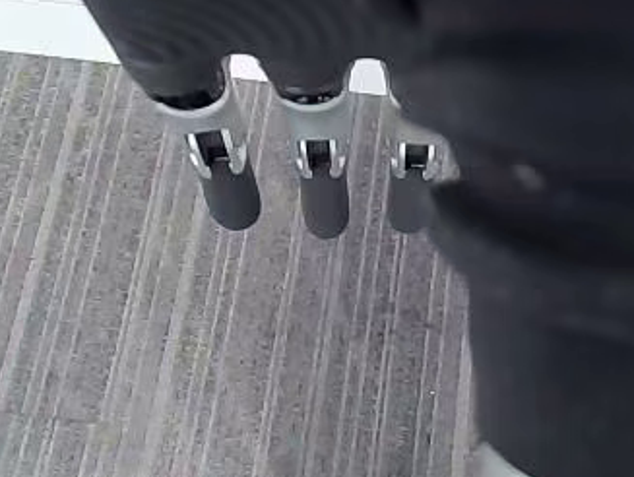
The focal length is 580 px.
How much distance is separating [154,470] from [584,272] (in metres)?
0.607

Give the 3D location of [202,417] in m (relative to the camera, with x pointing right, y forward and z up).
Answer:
(-0.111, 0.605, -0.180)

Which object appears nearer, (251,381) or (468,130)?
(468,130)

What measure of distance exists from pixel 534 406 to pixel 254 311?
0.572 m

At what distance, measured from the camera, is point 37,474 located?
60.9 cm

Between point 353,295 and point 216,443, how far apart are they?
0.653 feet

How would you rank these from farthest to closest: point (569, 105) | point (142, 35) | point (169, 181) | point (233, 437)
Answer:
point (169, 181)
point (233, 437)
point (142, 35)
point (569, 105)

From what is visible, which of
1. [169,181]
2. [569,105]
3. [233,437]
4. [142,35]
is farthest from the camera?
[169,181]

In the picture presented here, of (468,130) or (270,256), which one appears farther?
(270,256)

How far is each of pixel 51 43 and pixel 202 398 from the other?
433 mm

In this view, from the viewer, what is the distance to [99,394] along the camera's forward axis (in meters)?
0.626

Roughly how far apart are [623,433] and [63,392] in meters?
0.647

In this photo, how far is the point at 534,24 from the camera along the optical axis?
0.060 meters

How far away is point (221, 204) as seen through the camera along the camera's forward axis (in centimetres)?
18.1

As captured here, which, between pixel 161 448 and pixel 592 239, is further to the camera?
pixel 161 448

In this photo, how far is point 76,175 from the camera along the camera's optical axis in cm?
70.7

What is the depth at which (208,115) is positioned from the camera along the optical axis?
137mm

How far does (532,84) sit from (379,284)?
565 mm

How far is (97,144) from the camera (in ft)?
2.346

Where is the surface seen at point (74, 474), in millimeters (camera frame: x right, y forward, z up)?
(-228, 604, -228)

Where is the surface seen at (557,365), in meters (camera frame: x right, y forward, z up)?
(0.029, 0.067, -0.016)

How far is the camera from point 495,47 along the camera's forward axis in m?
0.064

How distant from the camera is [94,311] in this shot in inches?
25.75
